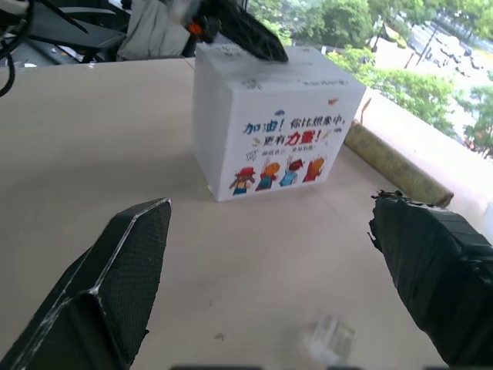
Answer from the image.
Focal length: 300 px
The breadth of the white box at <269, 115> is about 7.2 inches.
